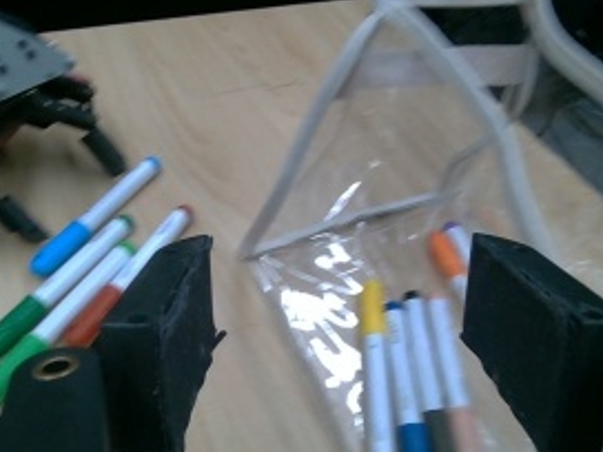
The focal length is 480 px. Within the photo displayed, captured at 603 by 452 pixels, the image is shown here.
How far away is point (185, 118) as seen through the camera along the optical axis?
46.2 cm

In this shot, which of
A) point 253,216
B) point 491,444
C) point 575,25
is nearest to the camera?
point 491,444

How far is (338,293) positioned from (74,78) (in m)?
0.262

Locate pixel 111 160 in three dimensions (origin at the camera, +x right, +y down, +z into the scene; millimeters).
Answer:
(-154, -53, 390)

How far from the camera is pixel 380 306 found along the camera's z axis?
346 millimetres

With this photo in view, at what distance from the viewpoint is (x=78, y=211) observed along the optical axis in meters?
0.374

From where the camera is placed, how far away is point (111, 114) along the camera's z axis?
451mm

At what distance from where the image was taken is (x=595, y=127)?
1.804m

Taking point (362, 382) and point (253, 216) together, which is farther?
point (253, 216)

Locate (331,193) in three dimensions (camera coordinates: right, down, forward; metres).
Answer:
(0.026, -0.028, 0.428)

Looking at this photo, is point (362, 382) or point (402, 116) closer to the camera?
point (362, 382)

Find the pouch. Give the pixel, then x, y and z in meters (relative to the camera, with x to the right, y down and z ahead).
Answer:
[406, 136], at (0.108, -0.092, 0.499)

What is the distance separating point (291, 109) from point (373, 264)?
199 mm

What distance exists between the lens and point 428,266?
0.393 metres

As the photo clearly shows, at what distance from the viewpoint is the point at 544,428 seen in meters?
0.075

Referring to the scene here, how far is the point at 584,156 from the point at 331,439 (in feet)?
5.686

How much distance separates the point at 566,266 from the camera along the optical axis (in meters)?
0.418

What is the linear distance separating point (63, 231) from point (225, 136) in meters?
0.174
